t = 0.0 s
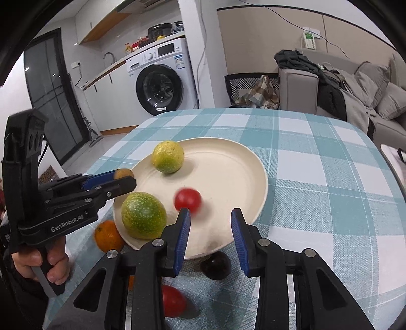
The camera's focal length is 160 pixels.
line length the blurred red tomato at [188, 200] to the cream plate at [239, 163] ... 9.9 cm
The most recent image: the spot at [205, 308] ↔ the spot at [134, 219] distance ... 10.5 cm
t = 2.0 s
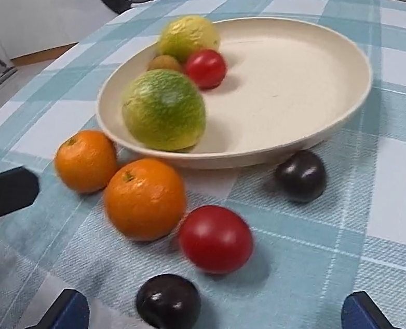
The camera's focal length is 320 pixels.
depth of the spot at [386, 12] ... 33.4 cm
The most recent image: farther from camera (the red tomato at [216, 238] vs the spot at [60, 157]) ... the spot at [60, 157]
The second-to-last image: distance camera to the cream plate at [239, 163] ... 21.7 cm
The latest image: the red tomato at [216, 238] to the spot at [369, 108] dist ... 15.1 cm
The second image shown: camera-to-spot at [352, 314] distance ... 9.1 cm
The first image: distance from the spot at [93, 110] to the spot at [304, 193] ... 253.0 cm
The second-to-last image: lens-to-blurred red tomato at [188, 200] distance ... 15.2 cm
